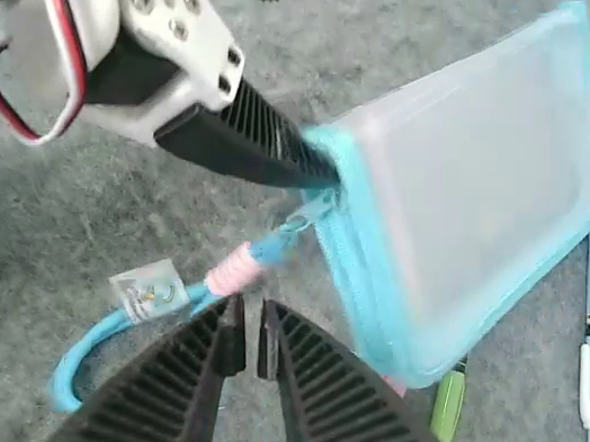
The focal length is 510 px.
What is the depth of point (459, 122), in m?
0.221
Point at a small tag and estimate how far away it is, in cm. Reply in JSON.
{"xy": [151, 292], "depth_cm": 25.0}
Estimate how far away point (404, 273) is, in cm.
20.3
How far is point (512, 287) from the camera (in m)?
0.249
